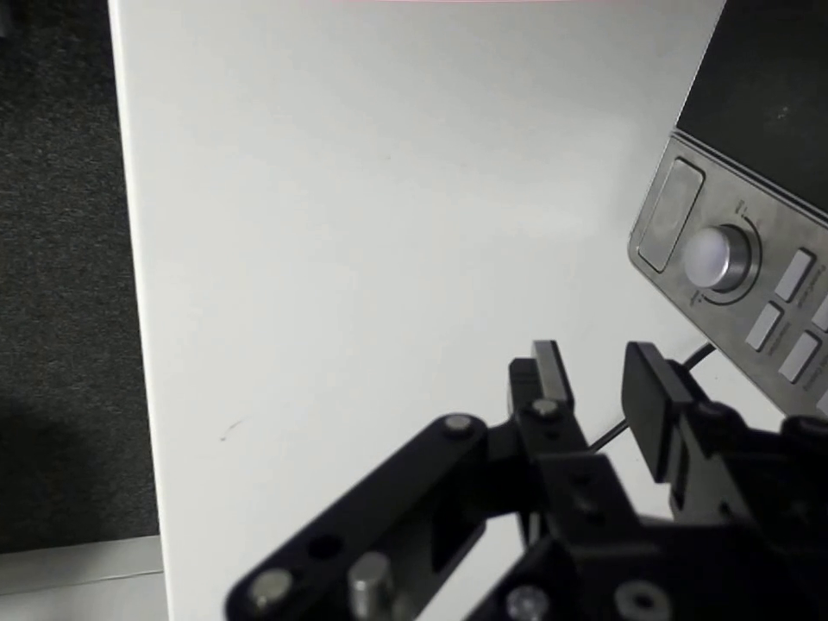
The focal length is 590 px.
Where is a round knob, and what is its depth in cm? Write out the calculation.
Location: (715, 253)
Edges: (683, 258), (750, 258)
Size in the image = 750 - 683 = 67 px
True size: about 3.1 cm
Distance = focal length * true size / size in the image = 590 * 3.1 / 67 = 27.3 cm
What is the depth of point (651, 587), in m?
0.072
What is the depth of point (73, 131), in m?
1.056
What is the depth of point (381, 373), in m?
0.377
